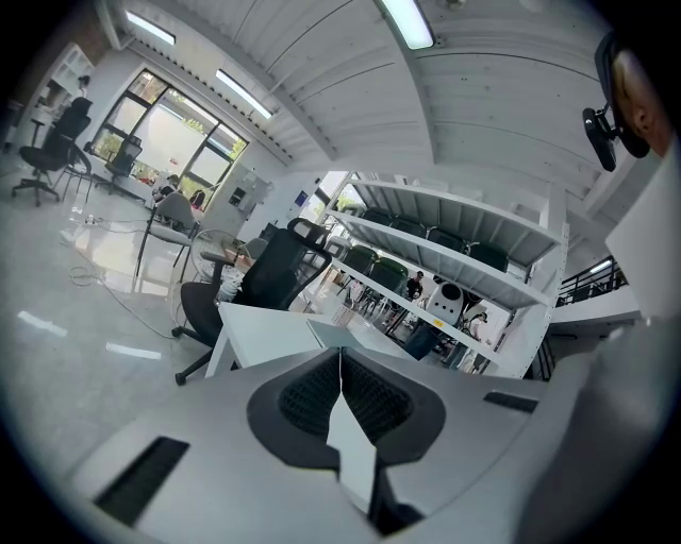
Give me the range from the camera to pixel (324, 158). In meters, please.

3.44 m.

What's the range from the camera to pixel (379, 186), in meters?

1.52 m.

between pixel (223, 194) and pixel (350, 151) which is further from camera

Pixel (223, 194).

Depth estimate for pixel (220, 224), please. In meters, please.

3.67 m.

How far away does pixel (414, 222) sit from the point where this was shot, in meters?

1.30 m.

